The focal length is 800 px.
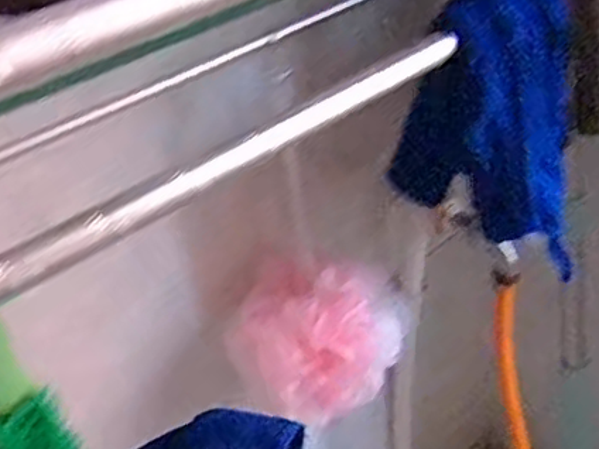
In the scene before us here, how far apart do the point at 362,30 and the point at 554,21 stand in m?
0.147

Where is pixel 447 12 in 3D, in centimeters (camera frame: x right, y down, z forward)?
(9.0, -12.7, 48.7)

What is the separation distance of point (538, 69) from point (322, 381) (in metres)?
0.262

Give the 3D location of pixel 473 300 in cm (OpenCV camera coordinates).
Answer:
(20.8, 9.0, 93.6)

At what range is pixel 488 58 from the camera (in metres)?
0.497

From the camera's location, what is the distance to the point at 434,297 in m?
0.967

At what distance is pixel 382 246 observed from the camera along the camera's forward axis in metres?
0.746

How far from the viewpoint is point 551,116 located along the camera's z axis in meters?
0.546

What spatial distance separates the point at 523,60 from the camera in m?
0.513

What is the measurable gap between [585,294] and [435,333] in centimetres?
23.6

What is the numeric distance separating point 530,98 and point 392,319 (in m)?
0.185

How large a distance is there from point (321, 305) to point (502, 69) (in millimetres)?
202

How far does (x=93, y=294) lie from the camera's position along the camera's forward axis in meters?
0.562

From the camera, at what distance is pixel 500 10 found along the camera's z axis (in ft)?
1.607

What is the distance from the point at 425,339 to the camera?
0.974m

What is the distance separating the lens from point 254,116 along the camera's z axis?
1.787 feet

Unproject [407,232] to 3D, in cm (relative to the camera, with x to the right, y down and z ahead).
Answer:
(10.5, 0.8, 76.3)
